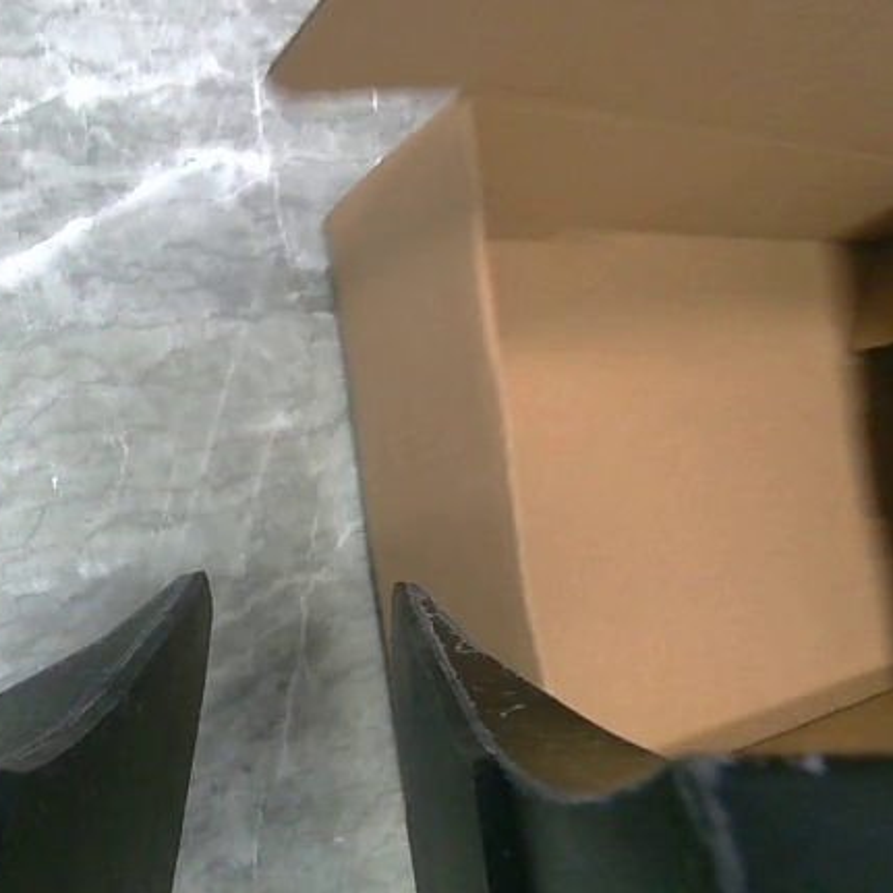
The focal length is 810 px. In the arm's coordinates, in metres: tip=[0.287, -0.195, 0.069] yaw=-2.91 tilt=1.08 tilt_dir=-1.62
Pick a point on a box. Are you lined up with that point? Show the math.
Box: at (653, 280)
Where the gripper would land, going straight down: (201, 599)
Gap right in the picture ≈ 0.144 m
Gap up in the picture ≈ 0.105 m
Picture right, in the arm's axes = (cos(yaw), sin(yaw)) = (cos(-2.91), sin(-2.91)) = (-0.973, -0.230)
Picture up, in the arm's axes = (-sin(yaw), cos(yaw)) = (0.230, -0.973)
Move = gap right · picture right + gap up · picture up = 0.144 · (-0.973, -0.230) + 0.105 · (0.230, -0.973) = (-0.116, -0.135) m
Target = tip + move = (0.287, -0.195) + (-0.116, -0.135) = (0.171, -0.330) m
Distance to move = √((-0.116)² + (-0.135)²) = 0.178 m
Lined up (within 0.02 m)? 0.178 ≥ 0.02, so no
